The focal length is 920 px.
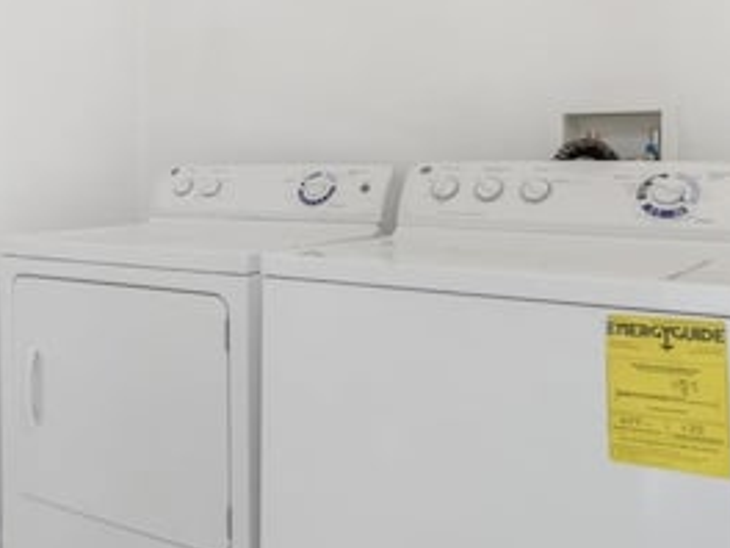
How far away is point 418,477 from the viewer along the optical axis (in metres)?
1.50

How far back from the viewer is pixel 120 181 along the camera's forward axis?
2677mm

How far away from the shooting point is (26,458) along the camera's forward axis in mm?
2002

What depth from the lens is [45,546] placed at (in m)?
1.99

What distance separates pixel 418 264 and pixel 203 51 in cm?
138

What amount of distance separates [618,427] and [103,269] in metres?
1.01

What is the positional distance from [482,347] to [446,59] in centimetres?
104

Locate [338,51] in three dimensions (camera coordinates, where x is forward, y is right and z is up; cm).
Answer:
(239, -7, 58)

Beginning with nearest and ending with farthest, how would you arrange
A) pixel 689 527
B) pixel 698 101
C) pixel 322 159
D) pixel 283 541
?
pixel 689 527 < pixel 283 541 < pixel 698 101 < pixel 322 159

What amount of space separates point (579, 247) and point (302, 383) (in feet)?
2.05

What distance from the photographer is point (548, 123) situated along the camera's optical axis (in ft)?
7.08

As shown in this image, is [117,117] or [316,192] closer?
[316,192]

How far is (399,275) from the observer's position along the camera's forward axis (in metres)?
1.49

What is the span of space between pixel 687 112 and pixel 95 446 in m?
1.41

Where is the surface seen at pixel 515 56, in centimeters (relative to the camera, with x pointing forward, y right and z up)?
(218, 34, 51)

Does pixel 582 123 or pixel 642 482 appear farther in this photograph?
pixel 582 123

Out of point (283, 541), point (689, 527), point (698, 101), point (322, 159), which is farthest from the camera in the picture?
point (322, 159)

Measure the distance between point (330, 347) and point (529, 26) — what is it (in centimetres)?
102

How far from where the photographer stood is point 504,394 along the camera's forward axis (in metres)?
1.43

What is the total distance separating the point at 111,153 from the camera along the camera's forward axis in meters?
2.64

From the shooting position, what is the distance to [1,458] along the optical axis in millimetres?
2205

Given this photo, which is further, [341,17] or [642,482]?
[341,17]

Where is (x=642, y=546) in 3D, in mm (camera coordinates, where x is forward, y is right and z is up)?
(1364, 358, -356)
